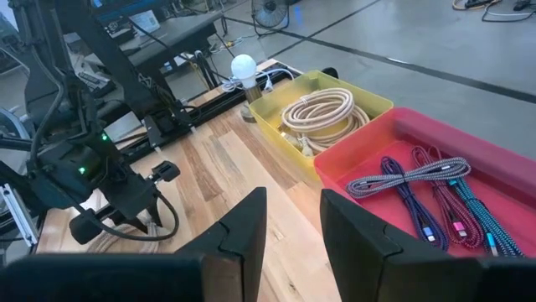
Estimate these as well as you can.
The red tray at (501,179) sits 37.8 centimeters from the gripper's fingertips.
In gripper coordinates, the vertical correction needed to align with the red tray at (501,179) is 10.0 centimeters down.
